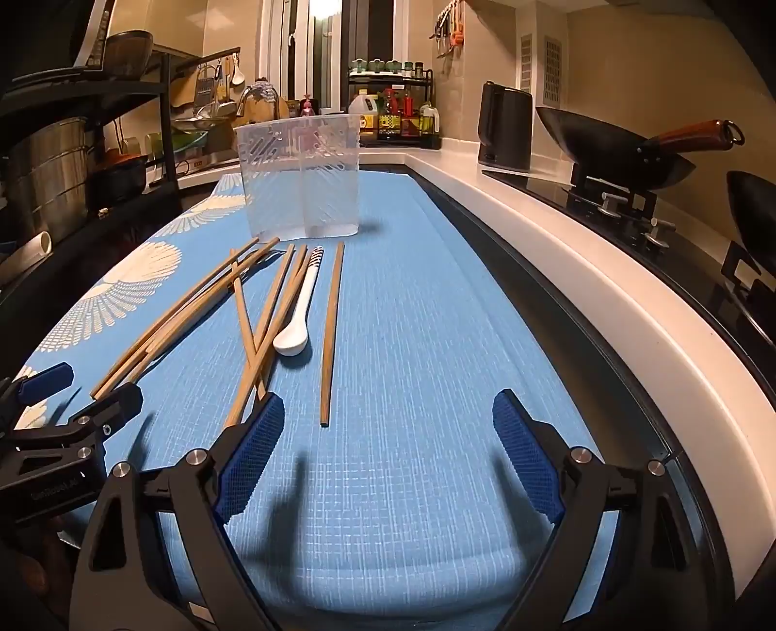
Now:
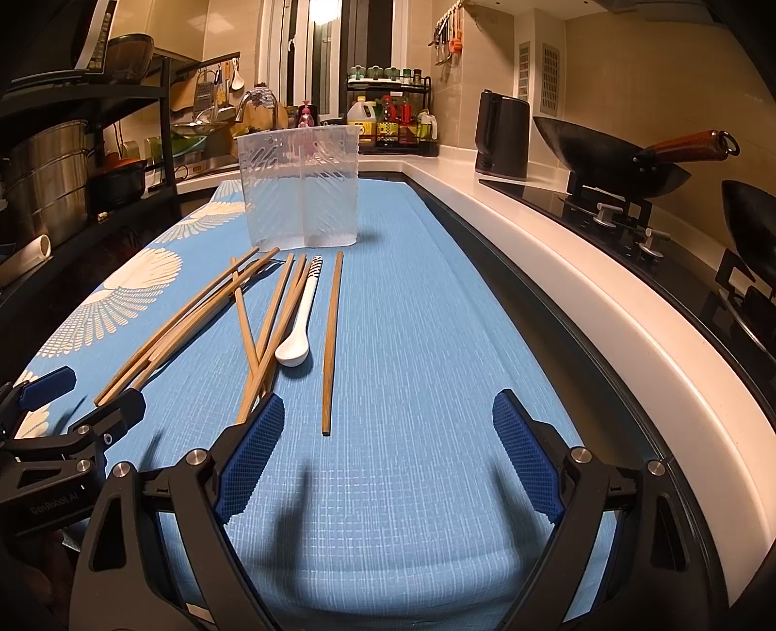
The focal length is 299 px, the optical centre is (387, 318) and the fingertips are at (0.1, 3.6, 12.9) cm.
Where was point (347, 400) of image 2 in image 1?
[346, 390]
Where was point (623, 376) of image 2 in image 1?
[631, 366]
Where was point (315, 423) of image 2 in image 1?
[313, 415]
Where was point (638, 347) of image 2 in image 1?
[647, 334]
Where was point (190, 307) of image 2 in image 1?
[189, 298]
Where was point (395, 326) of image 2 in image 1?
[396, 315]
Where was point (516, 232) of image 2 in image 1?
[521, 221]
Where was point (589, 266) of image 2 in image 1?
[594, 256]
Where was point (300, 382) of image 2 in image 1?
[298, 372]
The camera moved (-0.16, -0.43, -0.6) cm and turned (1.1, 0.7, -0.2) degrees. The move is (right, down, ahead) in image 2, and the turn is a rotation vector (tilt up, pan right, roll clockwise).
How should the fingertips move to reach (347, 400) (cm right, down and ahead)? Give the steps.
In image 1: (346, 390)
Lens distortion: small
Without the rotation = (346, 390) rotated by (-1.1, -0.7, 0.2) degrees = (342, 396)
Disparity in x = 342 − 347 = -5 px, too small to triangulate
Depth by eye ≈ 17.1 cm
Right of the camera ≈ -2.4 cm
Down from the camera ≈ 4.8 cm
From the fingertips = (right, down, depth) − fingertips = (-2.4, 4.8, 17.1) − (0.1, 3.6, 12.9) = (-2.5, 1.2, 4.2) cm
Between the fingers? no
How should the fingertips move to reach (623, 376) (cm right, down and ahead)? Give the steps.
In image 1: (631, 366)
Lens distortion: too large to triangulate
Depth by eye ≈ 15.5 cm
Right of the camera ≈ 16.2 cm
Down from the camera ≈ 4.0 cm
From the fingertips = (right, down, depth) − fingertips = (16.2, 4.0, 15.5) − (0.1, 3.6, 12.9) = (16.1, 0.4, 2.6) cm
Between the fingers? no
